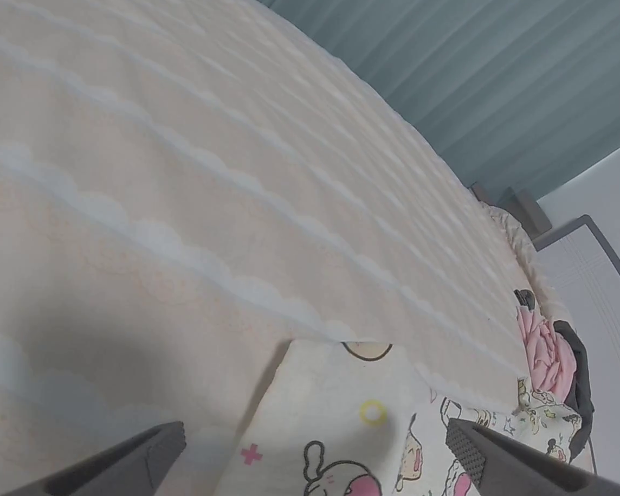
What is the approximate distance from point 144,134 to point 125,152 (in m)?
0.022

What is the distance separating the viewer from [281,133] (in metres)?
0.262

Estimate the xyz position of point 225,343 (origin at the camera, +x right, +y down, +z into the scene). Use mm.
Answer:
(-37, 41, 115)

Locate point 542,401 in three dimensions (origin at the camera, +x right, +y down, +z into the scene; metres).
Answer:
(0.385, 0.239, 0.333)

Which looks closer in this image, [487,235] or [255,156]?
[255,156]

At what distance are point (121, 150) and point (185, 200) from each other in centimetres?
4.7

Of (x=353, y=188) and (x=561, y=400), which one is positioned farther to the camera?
(x=561, y=400)

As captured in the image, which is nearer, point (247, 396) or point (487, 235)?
point (247, 396)

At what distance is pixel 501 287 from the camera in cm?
56.4

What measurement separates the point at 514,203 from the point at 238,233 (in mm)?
1907

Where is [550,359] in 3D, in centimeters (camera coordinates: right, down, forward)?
(48.7, 20.8, 42.6)

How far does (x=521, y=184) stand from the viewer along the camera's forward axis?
1449 millimetres

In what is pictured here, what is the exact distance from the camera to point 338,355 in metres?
0.121

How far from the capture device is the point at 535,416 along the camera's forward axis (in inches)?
10.43

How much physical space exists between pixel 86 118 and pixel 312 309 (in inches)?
6.91

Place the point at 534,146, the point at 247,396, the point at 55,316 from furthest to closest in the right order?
the point at 534,146 → the point at 247,396 → the point at 55,316

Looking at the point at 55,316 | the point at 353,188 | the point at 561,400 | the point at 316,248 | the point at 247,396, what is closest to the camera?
the point at 55,316

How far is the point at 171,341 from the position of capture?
3.98 inches

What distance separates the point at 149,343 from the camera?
3.74 inches

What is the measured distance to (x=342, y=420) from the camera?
0.098 metres

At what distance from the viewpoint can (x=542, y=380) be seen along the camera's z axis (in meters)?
0.397

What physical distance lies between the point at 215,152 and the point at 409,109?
1.262 meters

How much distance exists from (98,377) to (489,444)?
5.08 inches
